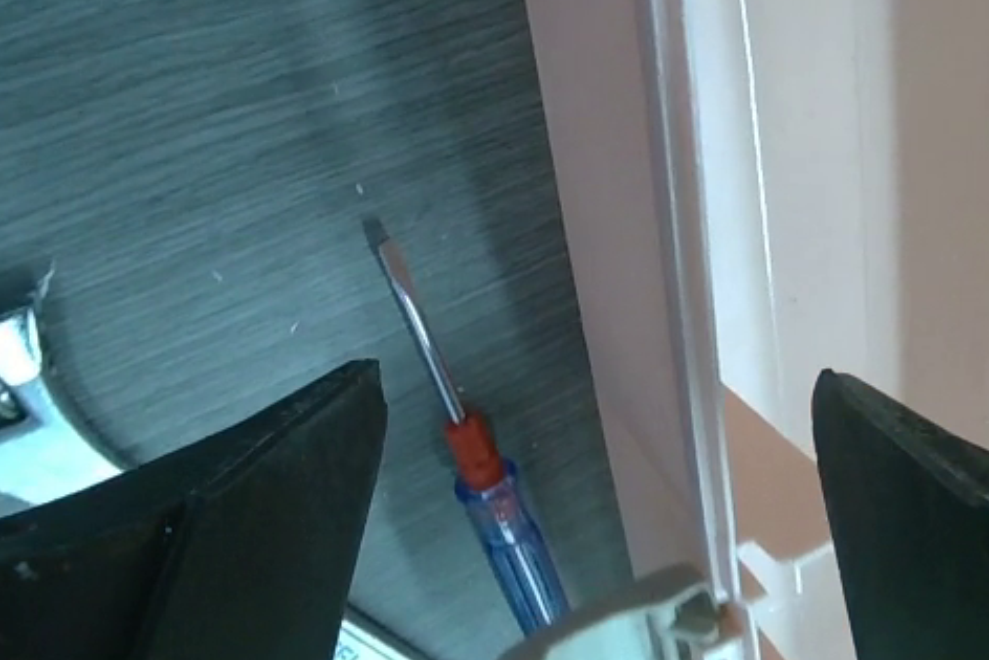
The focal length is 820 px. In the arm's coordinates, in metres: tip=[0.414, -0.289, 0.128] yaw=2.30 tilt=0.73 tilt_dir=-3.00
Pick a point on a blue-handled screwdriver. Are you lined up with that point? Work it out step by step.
Blue-handled screwdriver: at (508, 531)
Going straight down, the gripper lands at: (440, 253)
Error right in the image ≈ 0.015 m
Error up in the image ≈ -0.090 m
Image right, in the arm's axes = (cos(yaw), sin(yaw)) = (cos(2.30), sin(2.30)) = (-0.666, 0.746)
Image up, in the arm's axes = (-sin(yaw), cos(yaw)) = (-0.746, -0.666)
Move = error right * image right + error up * image up = 0.015 * (-0.666, 0.746) + (-0.090) * (-0.746, -0.666) = (0.057, 0.071) m
New position = tip + move = (0.414, -0.289) + (0.057, 0.071) = (0.471, -0.218) m
Length of the move = sqrt(0.057^2 + 0.071^2) = 0.091 m
Lined up (within 0.02 m)? 0.091 >= 0.02, so no
